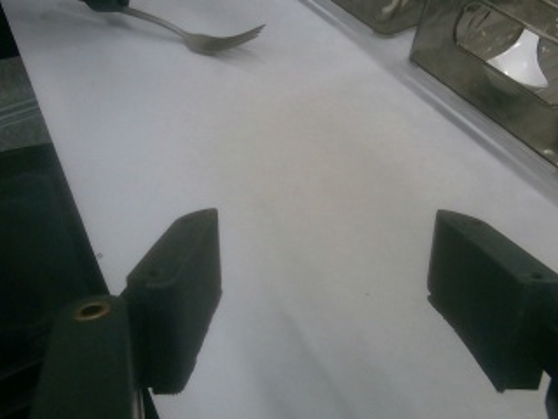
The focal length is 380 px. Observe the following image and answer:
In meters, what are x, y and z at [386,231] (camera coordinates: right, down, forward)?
(0.056, 0.011, 0.198)

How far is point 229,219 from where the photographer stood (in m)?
0.200

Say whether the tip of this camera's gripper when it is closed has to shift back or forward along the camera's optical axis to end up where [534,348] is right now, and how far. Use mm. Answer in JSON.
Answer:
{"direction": "back", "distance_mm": 43}

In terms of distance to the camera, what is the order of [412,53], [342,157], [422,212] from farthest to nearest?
1. [412,53]
2. [342,157]
3. [422,212]

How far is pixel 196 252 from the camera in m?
0.079

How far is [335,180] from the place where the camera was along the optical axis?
21.7cm

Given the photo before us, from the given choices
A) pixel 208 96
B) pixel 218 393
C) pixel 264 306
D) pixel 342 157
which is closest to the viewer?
pixel 218 393

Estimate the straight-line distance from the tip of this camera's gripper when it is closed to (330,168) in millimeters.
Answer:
116

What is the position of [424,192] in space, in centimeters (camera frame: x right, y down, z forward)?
(8.3, -0.9, 21.3)

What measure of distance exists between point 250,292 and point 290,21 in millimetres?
242

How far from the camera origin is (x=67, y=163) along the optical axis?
0.220 meters

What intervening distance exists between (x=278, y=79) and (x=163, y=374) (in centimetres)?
23.6

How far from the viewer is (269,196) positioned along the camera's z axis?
0.209 meters

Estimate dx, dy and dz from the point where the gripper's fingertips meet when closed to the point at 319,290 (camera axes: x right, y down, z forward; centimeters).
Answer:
(0.7, 3.2, 6.6)

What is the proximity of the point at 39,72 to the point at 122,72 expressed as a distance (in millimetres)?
57

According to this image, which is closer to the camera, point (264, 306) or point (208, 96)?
point (264, 306)

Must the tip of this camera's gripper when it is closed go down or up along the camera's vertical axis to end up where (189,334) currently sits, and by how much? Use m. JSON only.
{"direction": "down", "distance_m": 0.017}

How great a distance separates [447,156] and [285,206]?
10.9cm

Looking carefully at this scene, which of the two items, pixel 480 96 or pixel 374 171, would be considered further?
pixel 480 96

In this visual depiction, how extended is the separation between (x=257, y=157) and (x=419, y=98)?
126mm

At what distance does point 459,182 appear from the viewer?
219 millimetres

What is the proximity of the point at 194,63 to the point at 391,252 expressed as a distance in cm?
19.6

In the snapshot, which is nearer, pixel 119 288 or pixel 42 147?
pixel 119 288

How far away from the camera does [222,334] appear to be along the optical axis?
0.165m

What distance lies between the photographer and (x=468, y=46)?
0.802 feet

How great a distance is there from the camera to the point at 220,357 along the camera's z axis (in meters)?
0.159

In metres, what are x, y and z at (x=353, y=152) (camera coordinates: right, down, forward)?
(0.045, -0.035, 0.230)
